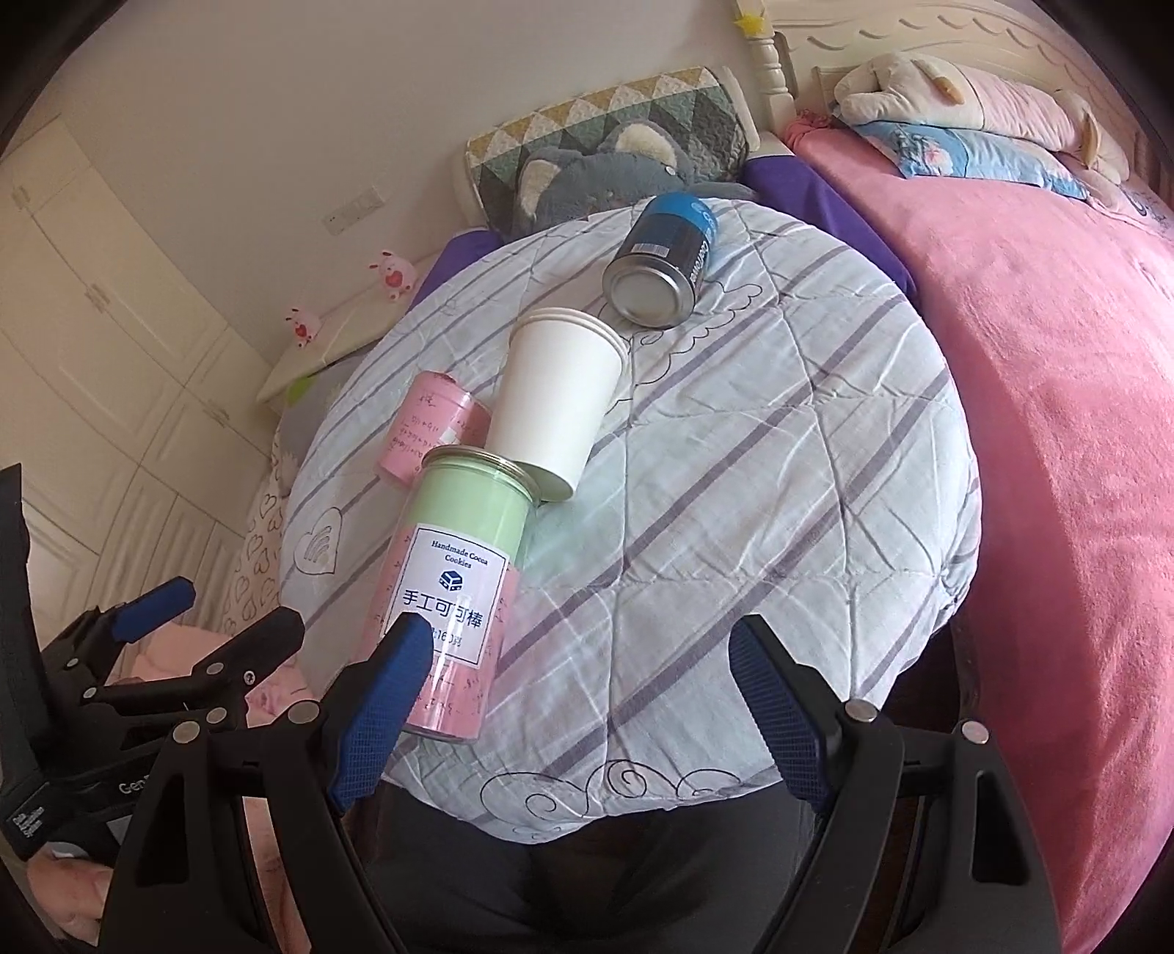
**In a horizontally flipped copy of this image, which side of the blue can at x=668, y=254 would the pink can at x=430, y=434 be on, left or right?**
right

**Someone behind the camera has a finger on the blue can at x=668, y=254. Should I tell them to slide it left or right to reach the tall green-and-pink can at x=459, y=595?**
left

